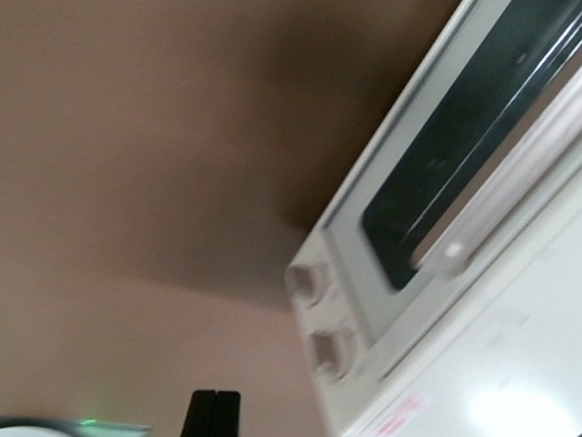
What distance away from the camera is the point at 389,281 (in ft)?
1.119

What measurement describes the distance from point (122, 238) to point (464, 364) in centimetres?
30.3

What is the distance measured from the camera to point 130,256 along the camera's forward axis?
18.32 inches

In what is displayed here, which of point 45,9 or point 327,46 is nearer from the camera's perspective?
point 45,9

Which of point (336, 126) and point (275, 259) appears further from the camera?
point (275, 259)

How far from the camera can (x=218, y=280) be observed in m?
0.508

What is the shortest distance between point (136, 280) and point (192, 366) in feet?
0.498

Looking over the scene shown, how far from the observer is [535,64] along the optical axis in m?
0.320

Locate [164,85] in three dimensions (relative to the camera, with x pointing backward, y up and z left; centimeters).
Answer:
(-37.8, 10.0, 9.6)

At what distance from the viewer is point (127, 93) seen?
1.231 feet

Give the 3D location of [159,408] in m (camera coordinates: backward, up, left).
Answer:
(-0.615, -0.239, 0.166)

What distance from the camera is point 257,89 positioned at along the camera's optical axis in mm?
397

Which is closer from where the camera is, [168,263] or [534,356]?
[534,356]

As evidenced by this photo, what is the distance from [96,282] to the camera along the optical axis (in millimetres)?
475

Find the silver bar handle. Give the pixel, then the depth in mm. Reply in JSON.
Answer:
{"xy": [544, 138], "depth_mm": 245}

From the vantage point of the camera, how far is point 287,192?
1.514 ft

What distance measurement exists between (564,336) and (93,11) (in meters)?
0.368

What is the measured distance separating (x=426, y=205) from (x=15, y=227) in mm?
337
